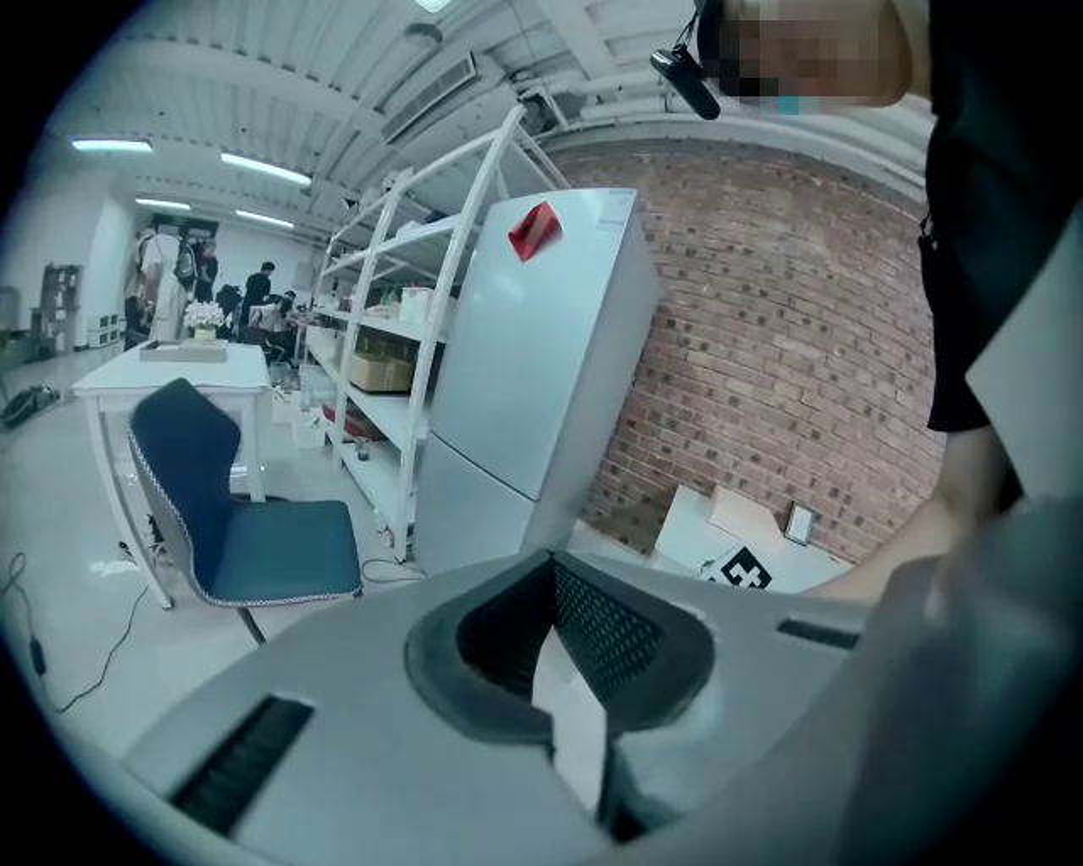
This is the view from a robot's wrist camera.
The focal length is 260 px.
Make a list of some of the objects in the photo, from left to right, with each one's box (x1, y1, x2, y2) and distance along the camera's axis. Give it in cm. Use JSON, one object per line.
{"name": "white metal shelf", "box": [305, 105, 569, 562], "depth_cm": 105.3}
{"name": "brown cardboard box", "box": [349, 354, 413, 392], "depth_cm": 116.8}
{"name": "silver refrigerator", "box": [413, 189, 662, 575], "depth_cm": 63.2}

